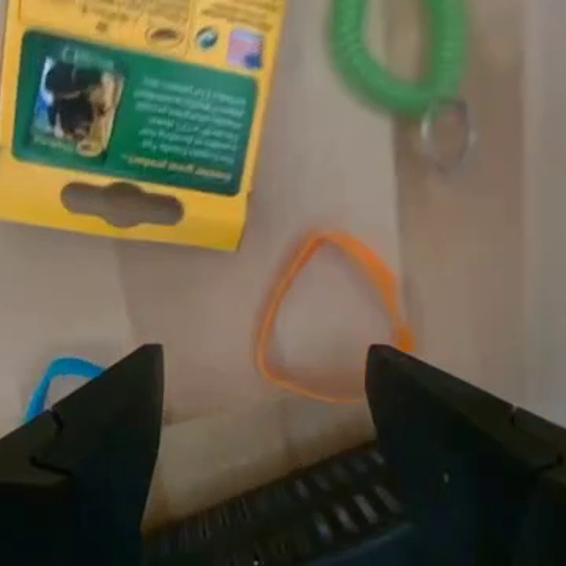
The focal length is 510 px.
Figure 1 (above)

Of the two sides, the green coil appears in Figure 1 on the right.
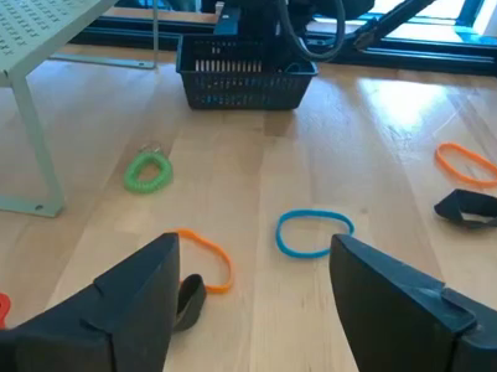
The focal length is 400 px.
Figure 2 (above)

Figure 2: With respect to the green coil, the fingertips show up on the right side of the frame.
